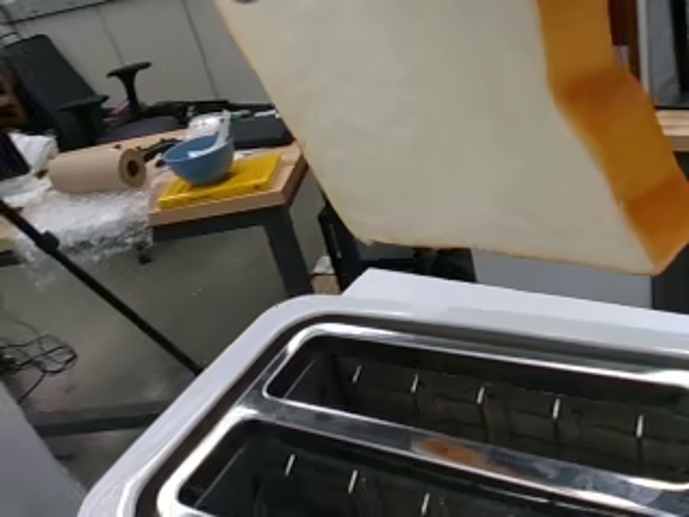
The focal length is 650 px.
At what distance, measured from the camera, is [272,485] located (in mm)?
228

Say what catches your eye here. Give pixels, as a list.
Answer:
- bread (453,119)

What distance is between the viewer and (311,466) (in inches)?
8.50

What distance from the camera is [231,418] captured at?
224 millimetres

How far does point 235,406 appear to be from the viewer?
23.0cm

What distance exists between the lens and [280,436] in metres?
0.219

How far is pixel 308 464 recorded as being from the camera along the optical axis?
0.709 ft

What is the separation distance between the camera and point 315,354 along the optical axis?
258 millimetres

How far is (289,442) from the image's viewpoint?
0.218 m
